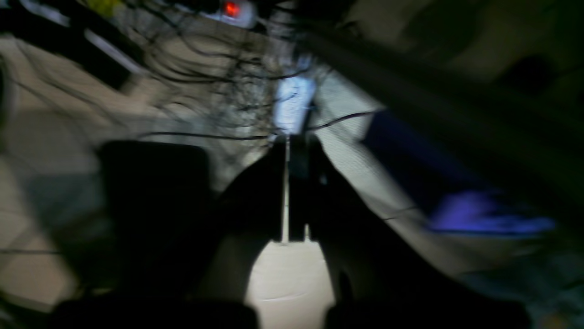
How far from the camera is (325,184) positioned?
3.43 inches
